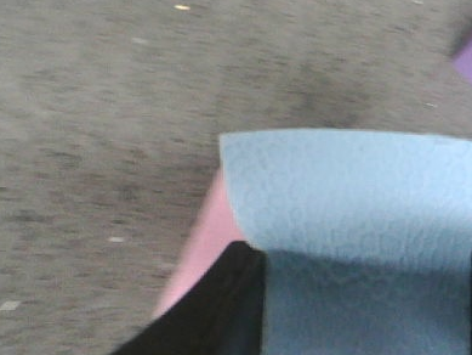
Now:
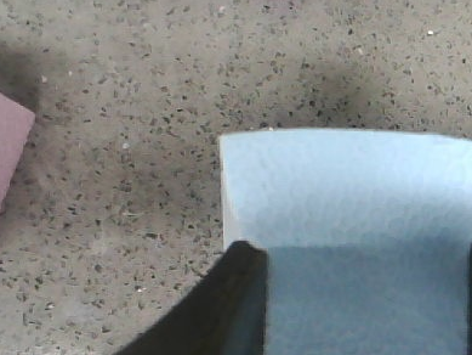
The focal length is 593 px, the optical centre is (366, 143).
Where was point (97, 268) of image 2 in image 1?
hidden
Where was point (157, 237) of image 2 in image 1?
hidden
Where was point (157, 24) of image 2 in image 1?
hidden
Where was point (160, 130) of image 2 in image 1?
hidden
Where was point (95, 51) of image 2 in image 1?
hidden
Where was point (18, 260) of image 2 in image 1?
hidden
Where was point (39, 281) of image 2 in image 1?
out of view
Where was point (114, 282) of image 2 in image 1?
out of view
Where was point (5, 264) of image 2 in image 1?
hidden
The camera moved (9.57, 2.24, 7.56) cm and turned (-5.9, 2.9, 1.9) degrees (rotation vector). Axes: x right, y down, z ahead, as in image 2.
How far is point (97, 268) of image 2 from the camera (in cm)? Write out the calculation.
Same point in image 1: hidden, so can't triangulate
Depth by eye ~ 22.4 cm
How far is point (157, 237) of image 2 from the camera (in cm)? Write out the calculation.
Same point in image 1: hidden, so can't triangulate
Depth by eye ~ 23.0 cm
